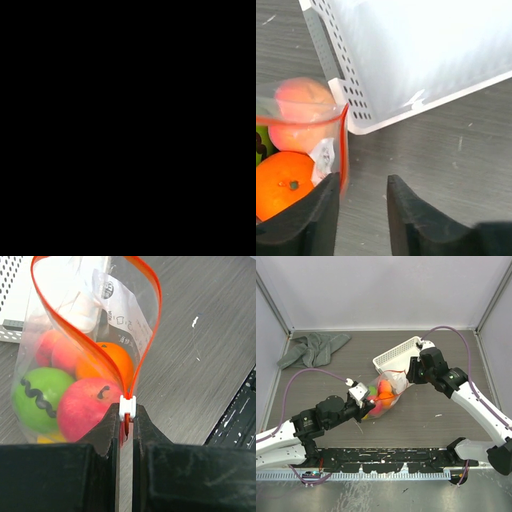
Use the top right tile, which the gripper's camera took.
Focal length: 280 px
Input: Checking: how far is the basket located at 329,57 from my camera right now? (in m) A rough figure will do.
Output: It's roughly 0.29 m from the lens.
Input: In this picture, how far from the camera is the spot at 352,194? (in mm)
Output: That's 365 mm.
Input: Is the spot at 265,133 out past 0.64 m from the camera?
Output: No
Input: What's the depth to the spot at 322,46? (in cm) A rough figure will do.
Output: The depth is 29 cm.
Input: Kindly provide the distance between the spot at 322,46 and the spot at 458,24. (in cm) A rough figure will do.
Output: That's roughly 16 cm.
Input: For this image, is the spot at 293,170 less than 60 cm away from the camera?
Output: Yes
